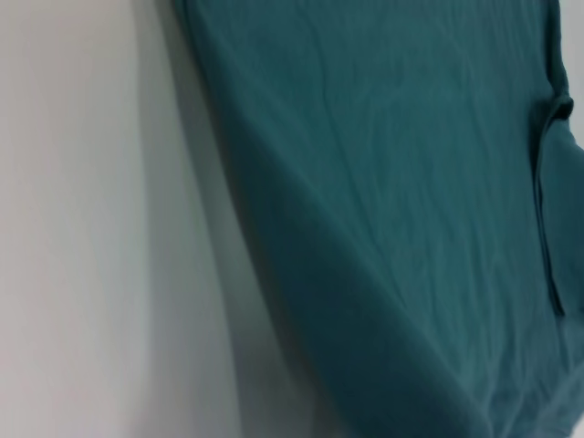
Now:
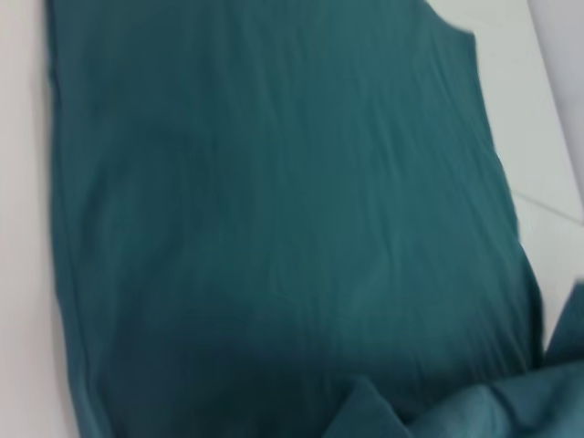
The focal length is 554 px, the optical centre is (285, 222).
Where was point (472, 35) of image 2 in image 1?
out of view
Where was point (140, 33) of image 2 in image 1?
out of view
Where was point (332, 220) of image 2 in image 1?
out of view
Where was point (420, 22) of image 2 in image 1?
out of view
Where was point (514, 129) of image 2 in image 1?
out of view
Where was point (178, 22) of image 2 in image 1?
out of view
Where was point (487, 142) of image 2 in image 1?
out of view
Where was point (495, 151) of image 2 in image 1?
out of view
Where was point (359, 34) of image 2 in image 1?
out of view
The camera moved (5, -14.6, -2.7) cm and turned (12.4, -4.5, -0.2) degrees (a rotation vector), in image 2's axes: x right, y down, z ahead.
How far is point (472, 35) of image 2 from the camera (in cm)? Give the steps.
In image 1: out of view, so can't triangulate
Depth by eye ≈ 69.3 cm
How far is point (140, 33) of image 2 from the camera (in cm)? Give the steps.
In image 1: out of view, so can't triangulate
Depth by eye ≈ 31.8 cm
